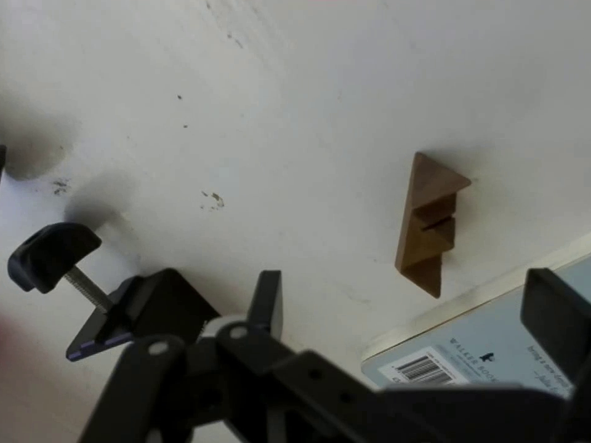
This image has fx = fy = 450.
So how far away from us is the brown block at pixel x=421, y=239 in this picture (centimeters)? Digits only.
18.4
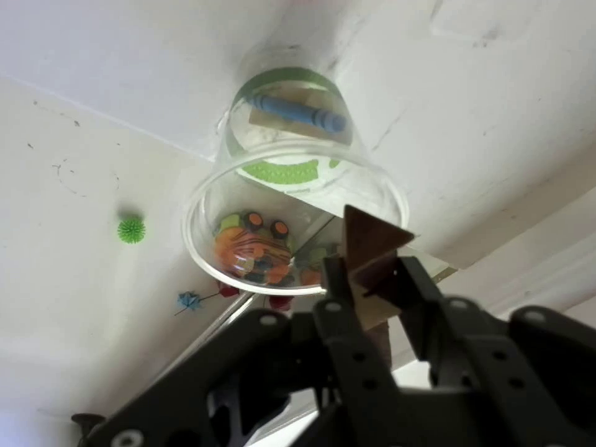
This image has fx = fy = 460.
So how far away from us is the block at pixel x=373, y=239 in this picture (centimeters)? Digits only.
16.3
